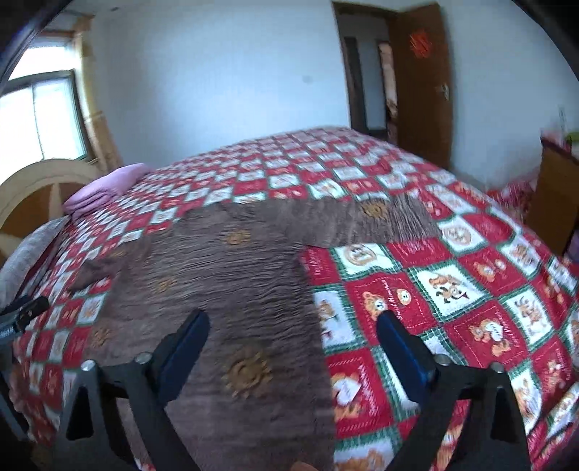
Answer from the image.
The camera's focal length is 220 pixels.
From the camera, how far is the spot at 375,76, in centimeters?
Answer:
That's 297.9 centimeters.
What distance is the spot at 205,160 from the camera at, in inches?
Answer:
41.8 inches, roughly.
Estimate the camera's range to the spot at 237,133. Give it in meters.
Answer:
It's about 1.981 meters away.
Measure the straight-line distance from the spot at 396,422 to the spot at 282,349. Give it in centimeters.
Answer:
Roughly 14.6 centimeters in a straight line.
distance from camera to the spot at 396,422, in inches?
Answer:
That's 5.8 inches.
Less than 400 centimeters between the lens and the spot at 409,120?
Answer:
Yes
